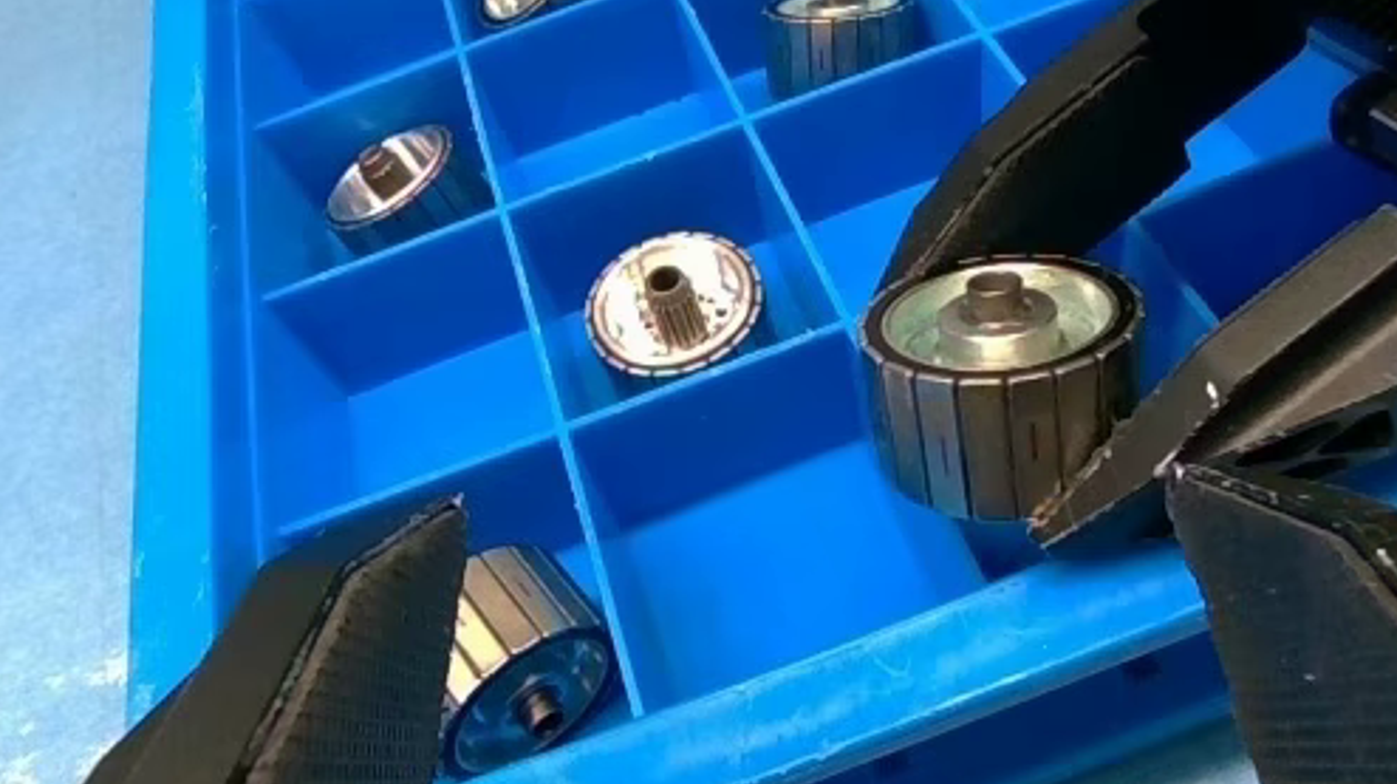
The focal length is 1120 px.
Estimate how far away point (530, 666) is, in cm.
17.0
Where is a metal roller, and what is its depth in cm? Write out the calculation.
Position in the image: (1002, 358)
Edges: (869, 389), (1135, 389)
Size in the image = 1135 - 869 = 266 px
True size ≈ 3.4 cm
Depth = focal length × true size / size in the image = 1120 × 3.4 / 266 = 14.3 cm
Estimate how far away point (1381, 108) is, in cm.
15.3
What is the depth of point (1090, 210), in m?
0.171
